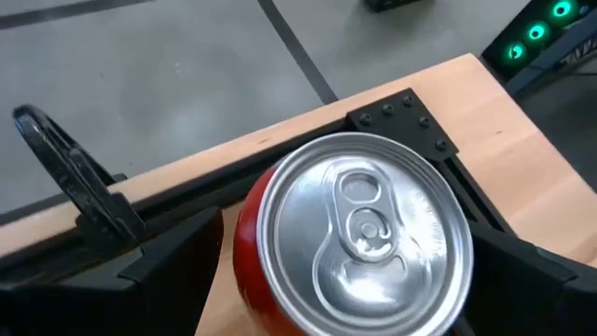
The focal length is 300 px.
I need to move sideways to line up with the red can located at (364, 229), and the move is 0.005 m right.
